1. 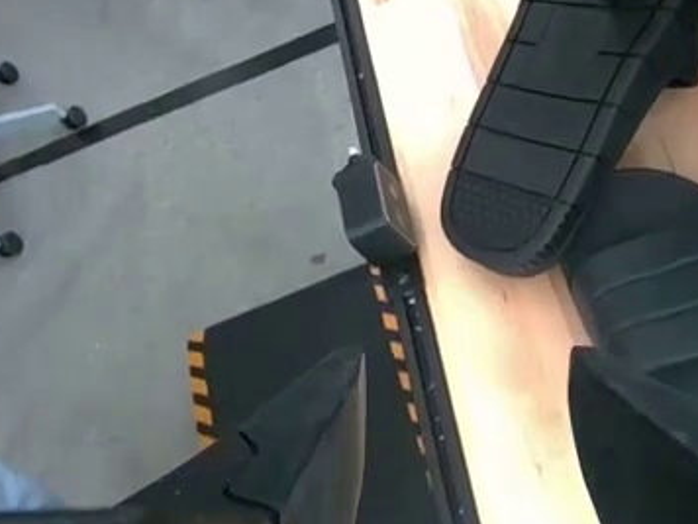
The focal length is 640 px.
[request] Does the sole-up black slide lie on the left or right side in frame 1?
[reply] right
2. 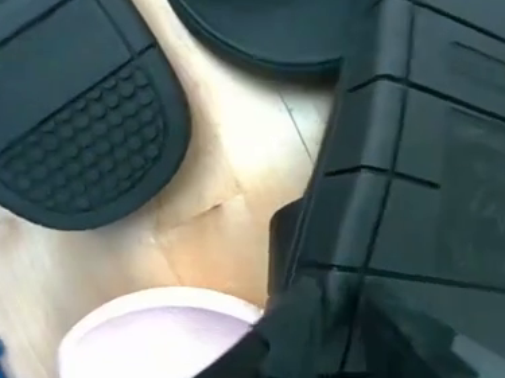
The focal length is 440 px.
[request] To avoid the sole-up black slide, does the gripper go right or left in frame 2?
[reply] right
